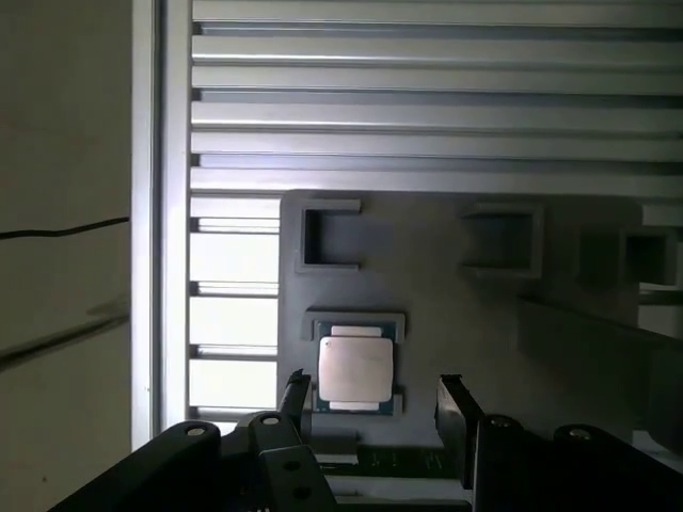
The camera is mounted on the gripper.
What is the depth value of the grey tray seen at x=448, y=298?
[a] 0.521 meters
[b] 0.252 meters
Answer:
[b]
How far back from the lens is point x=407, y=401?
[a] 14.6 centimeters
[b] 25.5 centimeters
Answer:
[b]
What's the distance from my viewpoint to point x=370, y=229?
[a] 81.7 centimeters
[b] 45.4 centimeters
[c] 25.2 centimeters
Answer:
[c]
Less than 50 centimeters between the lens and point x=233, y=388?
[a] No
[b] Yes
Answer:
[b]
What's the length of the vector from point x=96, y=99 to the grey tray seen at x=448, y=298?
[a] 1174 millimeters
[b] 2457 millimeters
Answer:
[a]
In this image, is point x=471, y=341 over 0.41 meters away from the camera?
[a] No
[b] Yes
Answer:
[a]
